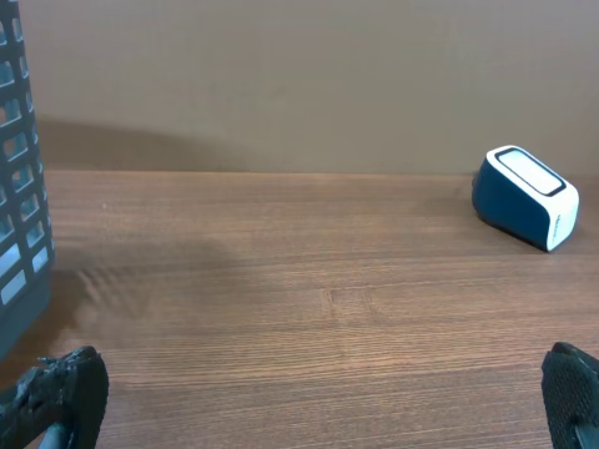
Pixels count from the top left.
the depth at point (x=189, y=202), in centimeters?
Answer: 52.5
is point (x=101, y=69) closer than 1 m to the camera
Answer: yes
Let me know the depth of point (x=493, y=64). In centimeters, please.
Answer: 56.0
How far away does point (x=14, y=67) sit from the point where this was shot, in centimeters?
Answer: 26.8
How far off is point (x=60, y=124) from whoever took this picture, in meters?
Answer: 0.573
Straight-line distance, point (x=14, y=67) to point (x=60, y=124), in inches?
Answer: 13.4
